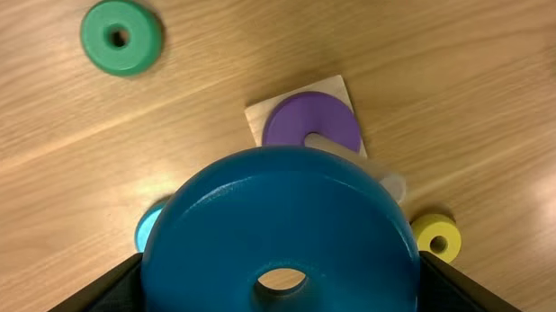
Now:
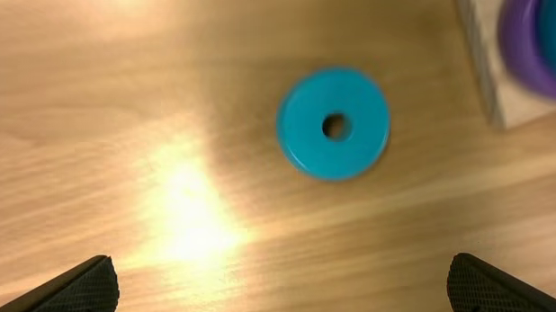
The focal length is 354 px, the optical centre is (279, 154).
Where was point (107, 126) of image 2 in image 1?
[27, 260]
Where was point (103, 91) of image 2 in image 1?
[20, 239]
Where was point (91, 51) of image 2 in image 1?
[6, 216]
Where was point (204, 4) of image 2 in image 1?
[76, 173]
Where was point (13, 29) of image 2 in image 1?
out of view
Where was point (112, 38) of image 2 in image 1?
[18, 205]
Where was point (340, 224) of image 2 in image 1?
hidden
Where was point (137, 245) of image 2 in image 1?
out of view
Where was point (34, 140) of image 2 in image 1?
out of view
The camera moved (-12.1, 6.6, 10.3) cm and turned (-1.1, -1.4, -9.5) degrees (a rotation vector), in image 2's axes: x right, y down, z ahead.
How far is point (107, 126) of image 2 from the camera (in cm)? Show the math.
Match in image 1: (27, 260)
Lens distortion: small
Without the rotation = (27, 260) rotated by (1.1, 1.4, 9.5) degrees = (28, 210)
Parallax in y = 210 − 126 = 84 px
Pixels from centre = 210 − 154 = 56 px
Depth = (focal length × move down − pixels from centre × move ahead) ÷ parallax = (354 × 6.6 − 56 × 10.3) ÷ 84 = (2336.4 − 576.8) ÷ 84 = 1759.6 ÷ 84 = 20.9 cm
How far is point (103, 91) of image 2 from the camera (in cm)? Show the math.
Match in image 1: (20, 239)
Lens distortion: small
Without the rotation = (20, 239) rotated by (1.1, 1.4, 9.5) degrees = (24, 188)
Parallax in y = 188 − 91 = 97 px
Pixels from centre = 188 − 154 = 34 px
Depth = (focal length × move down − pixels from centre × move ahead) ÷ parallax = (354 × 6.6 − 34 × 10.3) ÷ 97 = (2336.4 − 350.2) ÷ 97 = 1986.2 ÷ 97 = 20.5 cm
